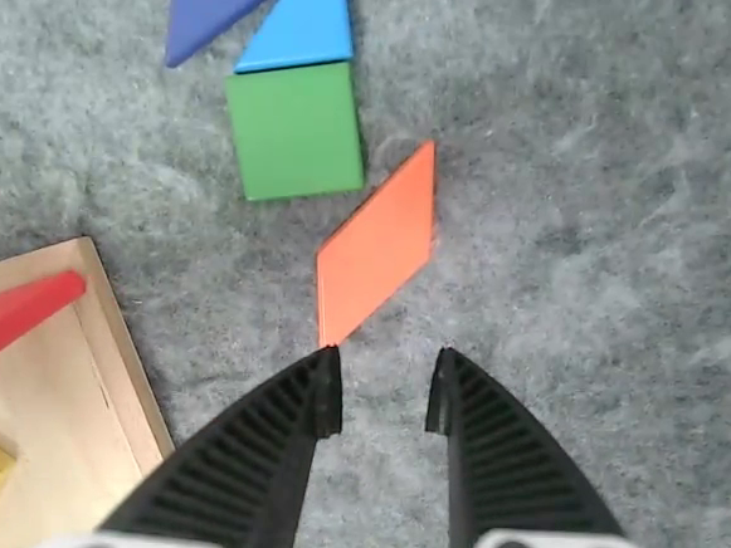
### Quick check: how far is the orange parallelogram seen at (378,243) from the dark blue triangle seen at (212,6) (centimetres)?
8.1 cm.

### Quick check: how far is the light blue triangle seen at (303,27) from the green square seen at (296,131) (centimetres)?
2.8 cm.

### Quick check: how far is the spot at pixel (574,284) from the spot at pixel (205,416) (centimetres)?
13.2 cm.

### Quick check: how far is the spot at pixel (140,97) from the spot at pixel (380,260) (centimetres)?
8.9 cm.

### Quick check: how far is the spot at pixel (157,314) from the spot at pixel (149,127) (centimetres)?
6.1 cm.

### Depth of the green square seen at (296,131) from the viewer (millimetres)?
166 mm.

